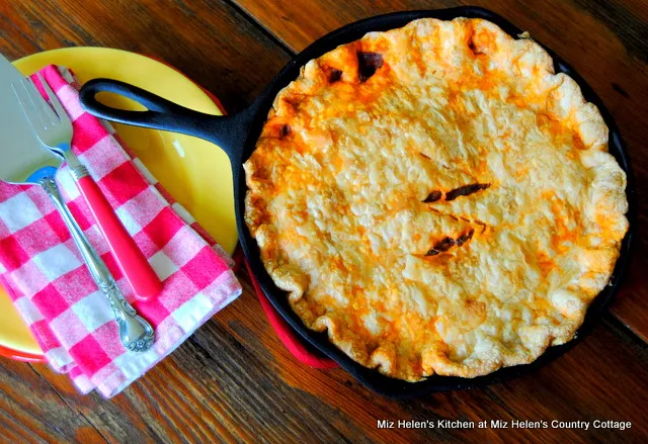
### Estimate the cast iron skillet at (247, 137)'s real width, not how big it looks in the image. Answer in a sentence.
From the image, the width of the cast iron skillet at (247, 137) is estimated at 23.2 cm.

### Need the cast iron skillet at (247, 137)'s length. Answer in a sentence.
Lengthwise, the cast iron skillet at (247, 137) comes in at around 38.6 cm.

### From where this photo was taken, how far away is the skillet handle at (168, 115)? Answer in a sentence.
The image puts the skillet handle at (168, 115) at a depth of 61.9 cm.

